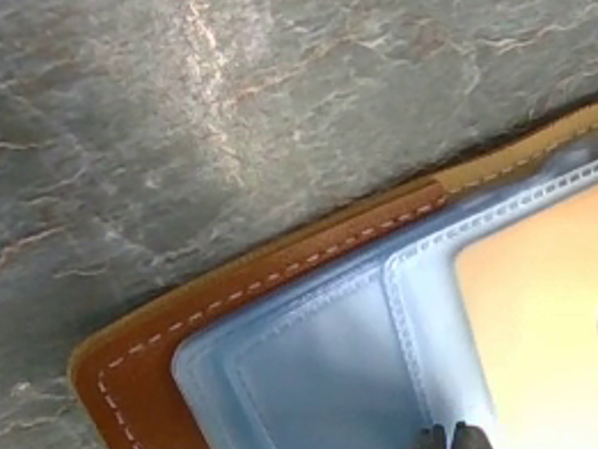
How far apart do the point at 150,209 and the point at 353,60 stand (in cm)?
3.3

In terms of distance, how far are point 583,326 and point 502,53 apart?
48mm

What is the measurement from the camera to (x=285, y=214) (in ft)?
0.42

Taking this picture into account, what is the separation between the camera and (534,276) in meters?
0.14

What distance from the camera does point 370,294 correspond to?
0.13 m

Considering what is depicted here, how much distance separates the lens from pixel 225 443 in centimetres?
13.1

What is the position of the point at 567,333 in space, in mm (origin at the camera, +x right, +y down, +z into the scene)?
(45, 18, 145)

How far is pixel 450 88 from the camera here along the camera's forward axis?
13.0cm

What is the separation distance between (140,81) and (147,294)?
1.11 inches

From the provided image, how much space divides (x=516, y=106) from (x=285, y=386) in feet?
0.18

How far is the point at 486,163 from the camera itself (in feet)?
0.44

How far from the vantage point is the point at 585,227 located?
0.14m

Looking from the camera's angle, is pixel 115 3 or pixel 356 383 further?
pixel 356 383

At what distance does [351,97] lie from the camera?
0.410ft

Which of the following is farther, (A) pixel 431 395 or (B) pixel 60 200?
(A) pixel 431 395

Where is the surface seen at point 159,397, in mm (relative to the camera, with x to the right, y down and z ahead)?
(-19, 24, 126)

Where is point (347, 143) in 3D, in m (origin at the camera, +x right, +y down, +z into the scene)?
(0.007, -0.011, 0.127)

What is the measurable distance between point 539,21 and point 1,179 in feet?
0.25

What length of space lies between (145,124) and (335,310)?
37mm

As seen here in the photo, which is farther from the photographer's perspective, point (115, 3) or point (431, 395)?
point (431, 395)

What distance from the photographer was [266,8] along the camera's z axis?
0.12 metres
